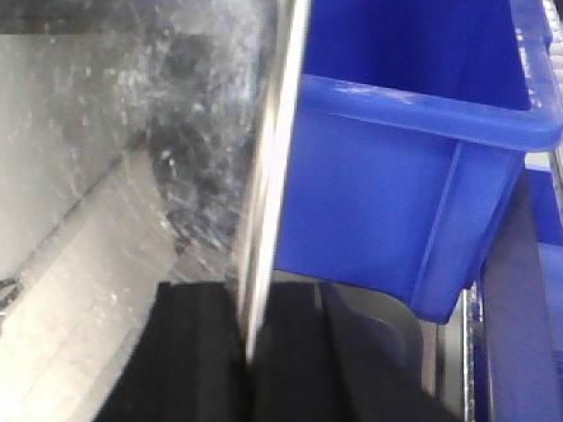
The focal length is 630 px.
Estimate the distance between the camera and pixel (x=502, y=355). In centimetres, please. Just the number.
36.1

Estimate the depth separation of pixel (x=79, y=404) relative to pixel (x=317, y=411). In centimetres, please. Just the number.
7.3

Please tell me the depth of pixel (x=409, y=384) as seen from the camera. In centimetres, please. Just the number.
8.5

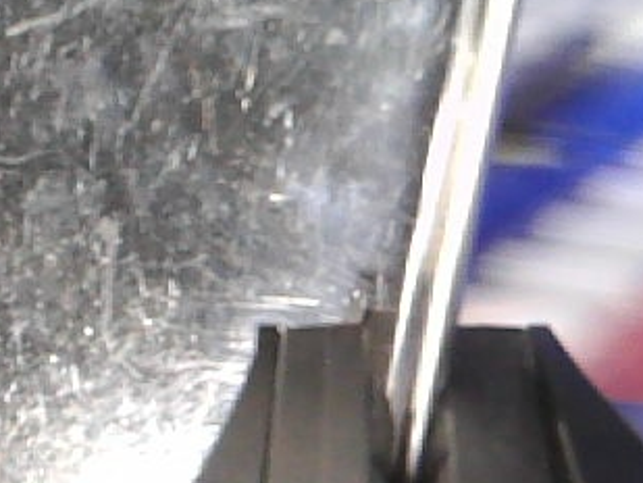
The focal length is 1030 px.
Estimate the distance between the camera and pixel (x=107, y=367). In centimetres, please. Just the number.
15.1

Please tell me the depth of pixel (x=7, y=94) as seen from the camera. In centimetres, please. Just the number.
15.2

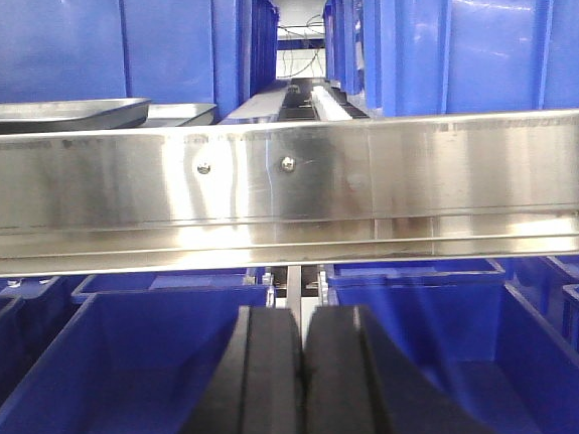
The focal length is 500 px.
Estimate the distance between the camera and pixel (x=29, y=94). In centimetres, please. Just the number.
55.7

Please tell me the depth of pixel (x=96, y=240) as seen from the camera. In centimetres, please. Just the number.
32.0

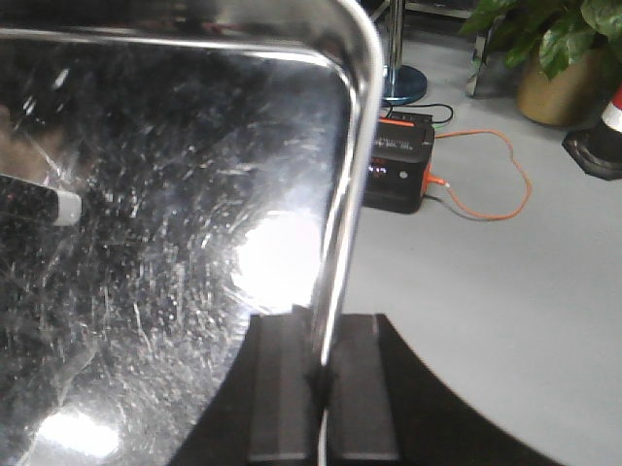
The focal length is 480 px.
Estimate the distance between the camera and pixel (x=448, y=399). In centimetres, please. Just the number.
8.6

Please tell me the depth of pixel (x=546, y=155) as seen from the camera. In centimetres, please. Just the number.
180.9

